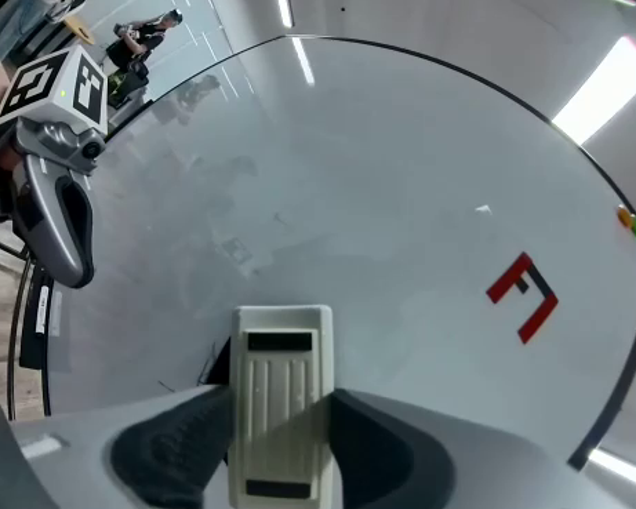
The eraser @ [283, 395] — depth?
Approx. 0.083 metres
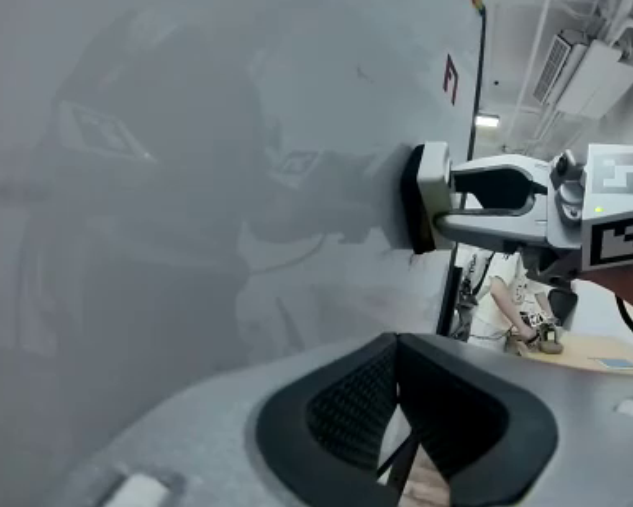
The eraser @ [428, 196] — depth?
Approx. 0.182 metres
